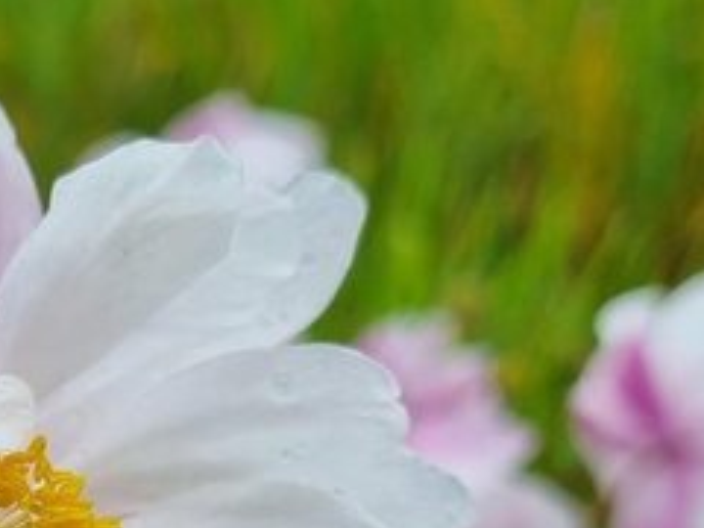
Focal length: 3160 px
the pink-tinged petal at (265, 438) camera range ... 25 centimeters
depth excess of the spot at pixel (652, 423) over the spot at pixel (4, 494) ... 14 centimeters
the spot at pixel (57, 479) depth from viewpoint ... 25 centimeters
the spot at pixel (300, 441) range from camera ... 25 centimeters
